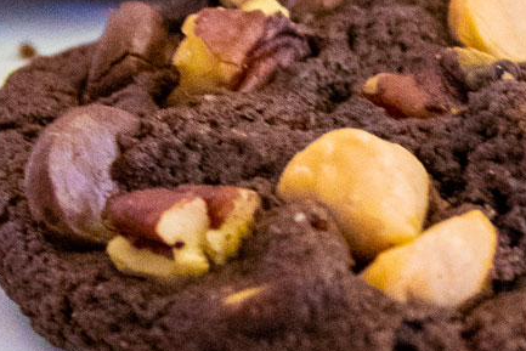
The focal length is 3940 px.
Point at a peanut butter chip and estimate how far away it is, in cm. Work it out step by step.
Pixel: (360, 187)
Edges: (294, 157), (425, 220)
Size in the image = sqrt((425 - 294)^2 + (220 - 157)^2) = 145 px
Actual size: about 1.0 cm
Depth = focal length * actual size / size in the image = 3940 * 1.0 / 145 = 27.2 cm
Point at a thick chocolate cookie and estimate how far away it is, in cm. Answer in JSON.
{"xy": [478, 174], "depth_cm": 27.8}
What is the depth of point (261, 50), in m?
0.290
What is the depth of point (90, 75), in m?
0.293
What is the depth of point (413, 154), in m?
0.279
